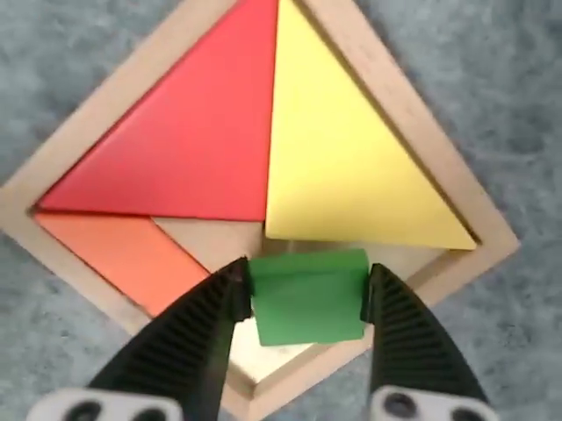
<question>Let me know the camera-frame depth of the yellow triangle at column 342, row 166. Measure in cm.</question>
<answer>11.8 centimeters.</answer>
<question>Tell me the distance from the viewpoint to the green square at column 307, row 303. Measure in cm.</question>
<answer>12.0 centimeters.</answer>
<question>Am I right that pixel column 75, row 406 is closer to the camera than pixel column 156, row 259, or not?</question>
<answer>Yep.</answer>
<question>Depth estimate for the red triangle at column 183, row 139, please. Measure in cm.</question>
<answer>11.5 centimeters.</answer>
